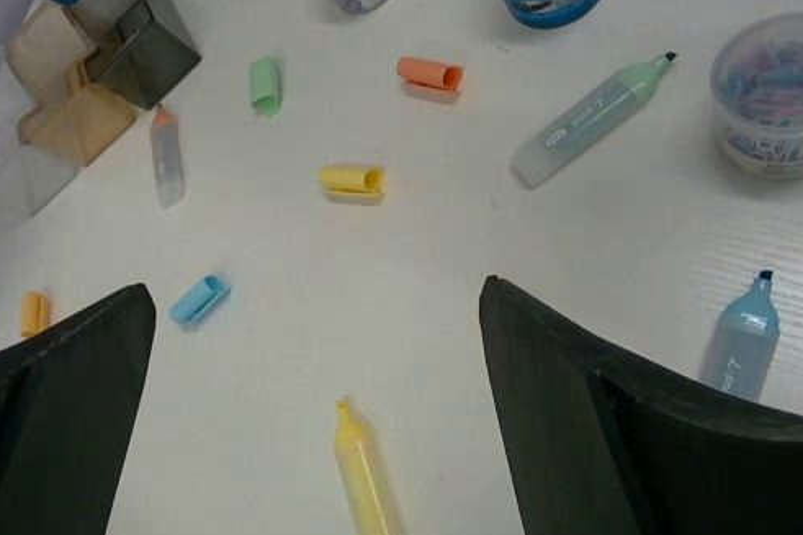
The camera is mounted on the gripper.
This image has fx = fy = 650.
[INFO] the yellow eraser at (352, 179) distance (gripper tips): 27.3 centimetres
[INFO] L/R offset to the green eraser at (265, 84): left: 4.9 centimetres
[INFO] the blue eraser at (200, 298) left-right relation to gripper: left
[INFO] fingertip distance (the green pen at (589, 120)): 26.0 centimetres
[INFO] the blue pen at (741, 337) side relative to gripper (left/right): right
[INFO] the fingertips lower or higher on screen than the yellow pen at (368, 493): higher
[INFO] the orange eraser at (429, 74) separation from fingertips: 29.3 centimetres
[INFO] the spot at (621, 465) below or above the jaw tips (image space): below
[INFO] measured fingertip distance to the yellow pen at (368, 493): 24.6 centimetres
